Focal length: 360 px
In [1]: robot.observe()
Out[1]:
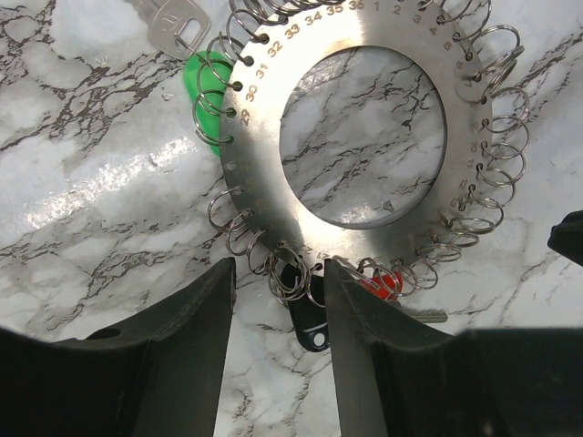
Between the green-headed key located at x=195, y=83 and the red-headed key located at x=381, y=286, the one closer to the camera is the green-headed key.
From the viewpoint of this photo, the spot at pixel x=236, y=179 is 17 cm away.
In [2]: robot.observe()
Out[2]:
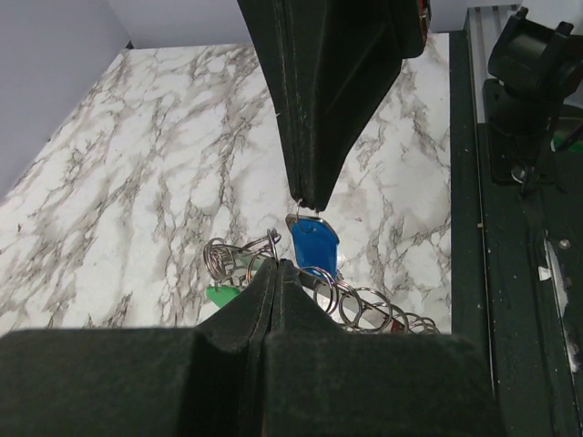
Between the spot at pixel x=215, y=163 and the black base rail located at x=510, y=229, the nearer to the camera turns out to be the black base rail located at x=510, y=229.
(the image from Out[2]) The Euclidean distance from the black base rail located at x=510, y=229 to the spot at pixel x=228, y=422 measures 44 cm.
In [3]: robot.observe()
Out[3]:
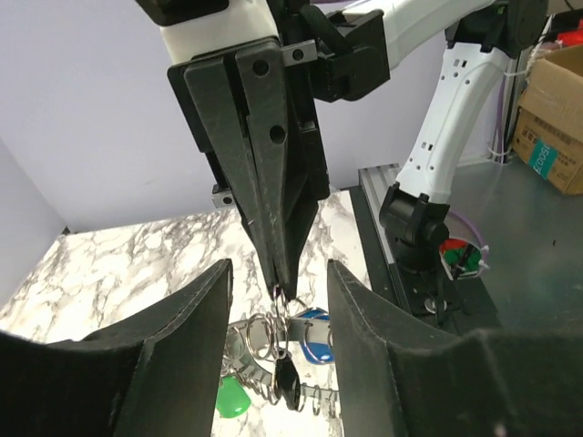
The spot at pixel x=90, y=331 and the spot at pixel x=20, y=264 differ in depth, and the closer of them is the spot at pixel x=90, y=331.
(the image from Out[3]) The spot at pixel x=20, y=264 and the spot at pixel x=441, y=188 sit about 84 cm from each other.
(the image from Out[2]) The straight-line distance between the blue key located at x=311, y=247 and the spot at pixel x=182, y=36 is 84 cm.
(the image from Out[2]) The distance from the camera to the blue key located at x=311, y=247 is 16 cm.
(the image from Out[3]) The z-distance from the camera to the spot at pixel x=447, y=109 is 44 cm.
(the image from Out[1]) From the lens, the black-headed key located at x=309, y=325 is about 18 cm away.
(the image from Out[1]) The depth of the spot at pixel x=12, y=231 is 16 cm.
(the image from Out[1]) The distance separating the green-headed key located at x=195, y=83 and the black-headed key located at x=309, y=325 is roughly 13 cm.
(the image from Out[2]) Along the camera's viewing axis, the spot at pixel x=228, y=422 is 6 cm out.
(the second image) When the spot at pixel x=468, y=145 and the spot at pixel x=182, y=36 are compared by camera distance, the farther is the spot at pixel x=182, y=36.
